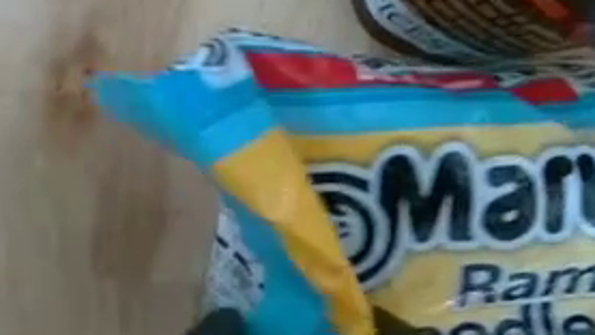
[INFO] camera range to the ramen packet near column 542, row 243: 102 mm
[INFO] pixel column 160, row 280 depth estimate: 109 mm
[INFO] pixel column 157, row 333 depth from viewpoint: 109 mm
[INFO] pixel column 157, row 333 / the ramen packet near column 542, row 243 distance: 59 mm
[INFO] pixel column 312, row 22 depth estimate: 122 mm
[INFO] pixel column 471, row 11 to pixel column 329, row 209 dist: 41 mm
